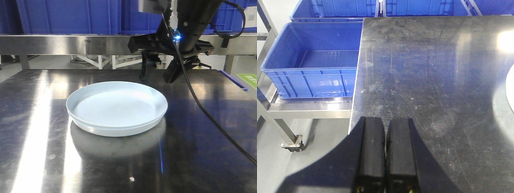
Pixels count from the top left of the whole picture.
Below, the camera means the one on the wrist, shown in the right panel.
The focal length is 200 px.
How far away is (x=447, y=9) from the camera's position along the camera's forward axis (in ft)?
3.863

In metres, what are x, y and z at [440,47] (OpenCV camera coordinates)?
(0.120, -0.081, 0.409)

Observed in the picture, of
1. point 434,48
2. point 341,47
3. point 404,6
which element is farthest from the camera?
point 404,6

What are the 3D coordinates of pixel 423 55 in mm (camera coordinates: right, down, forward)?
(82, -61, 392)

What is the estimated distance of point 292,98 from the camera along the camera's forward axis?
84.2 cm

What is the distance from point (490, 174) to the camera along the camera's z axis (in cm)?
24.2

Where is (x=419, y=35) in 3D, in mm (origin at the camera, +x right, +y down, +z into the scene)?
(83, -113, 438)

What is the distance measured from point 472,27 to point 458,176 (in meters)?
0.343

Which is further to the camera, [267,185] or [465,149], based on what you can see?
[267,185]

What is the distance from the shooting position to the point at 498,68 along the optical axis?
36.5 cm

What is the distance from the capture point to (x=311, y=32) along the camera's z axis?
973 mm

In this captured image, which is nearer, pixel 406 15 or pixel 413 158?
pixel 413 158

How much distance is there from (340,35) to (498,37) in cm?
73.0

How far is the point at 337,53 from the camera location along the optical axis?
1.039 m

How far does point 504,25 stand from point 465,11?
54.4cm

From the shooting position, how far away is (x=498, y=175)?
0.789 feet

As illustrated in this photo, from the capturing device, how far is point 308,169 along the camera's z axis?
6.9 centimetres

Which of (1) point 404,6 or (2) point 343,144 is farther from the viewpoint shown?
(1) point 404,6

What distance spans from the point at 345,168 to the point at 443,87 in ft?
0.955

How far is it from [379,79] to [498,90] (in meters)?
0.196

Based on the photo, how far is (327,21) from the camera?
961 millimetres

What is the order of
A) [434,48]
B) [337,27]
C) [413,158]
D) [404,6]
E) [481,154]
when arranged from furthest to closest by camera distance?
1. [404,6]
2. [337,27]
3. [434,48]
4. [481,154]
5. [413,158]

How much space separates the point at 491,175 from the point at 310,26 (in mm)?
933
